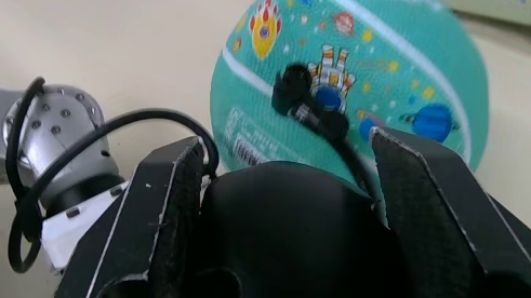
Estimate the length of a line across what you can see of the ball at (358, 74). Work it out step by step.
Actual size: about 16.5 cm
Endpoints: (213, 74), (486, 74)
Apparent size = 486 - 213 = 273 px
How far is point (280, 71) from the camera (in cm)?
22.4
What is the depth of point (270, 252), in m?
0.073
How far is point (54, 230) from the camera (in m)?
0.189
